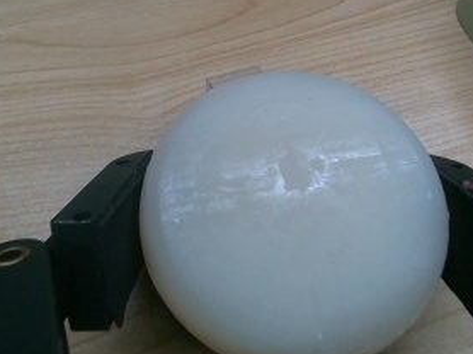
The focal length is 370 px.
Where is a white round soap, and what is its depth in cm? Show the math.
Location: (295, 208)
Endpoints: (142, 216), (446, 216)
Apparent span = 446 - 142 = 304 px
Physical span ~ 6.2 cm
Depth = focal length * physical span / apparent span = 370 * 6.2 / 304 = 7.5 cm
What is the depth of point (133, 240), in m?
0.079
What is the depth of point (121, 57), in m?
0.133
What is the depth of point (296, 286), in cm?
6.6
